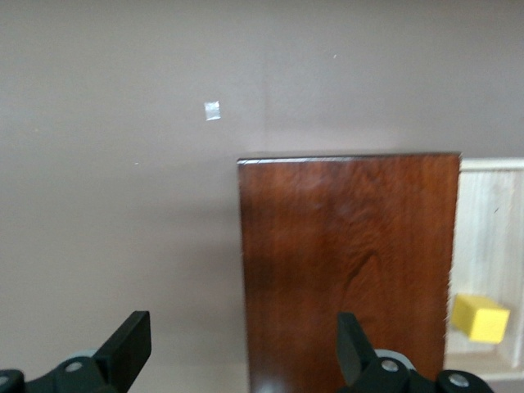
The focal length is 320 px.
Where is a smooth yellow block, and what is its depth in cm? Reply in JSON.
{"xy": [477, 315], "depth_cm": 44.4}
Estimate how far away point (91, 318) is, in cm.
62.1
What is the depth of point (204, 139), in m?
0.562
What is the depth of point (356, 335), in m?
0.124
